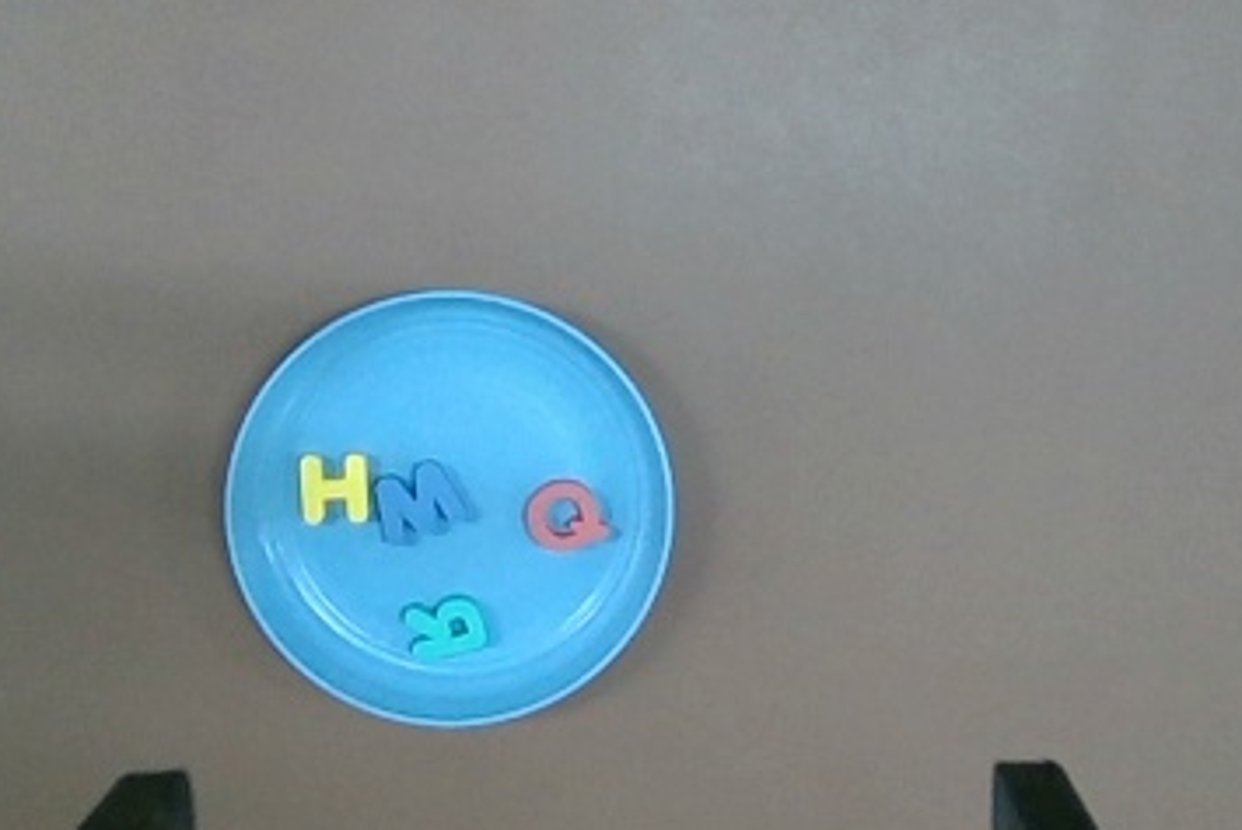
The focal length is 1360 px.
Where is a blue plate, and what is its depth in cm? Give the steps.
Pixel: (449, 474)
Edges: (229, 509), (673, 509)
Size in the image = 673 − 229 = 444 px
True size ≈ 19.8 cm
Depth = focal length × true size / size in the image = 1360 × 19.8 / 444 = 60.6 cm
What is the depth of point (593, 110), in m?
0.613
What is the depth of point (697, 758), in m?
0.642
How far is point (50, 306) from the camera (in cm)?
60.5
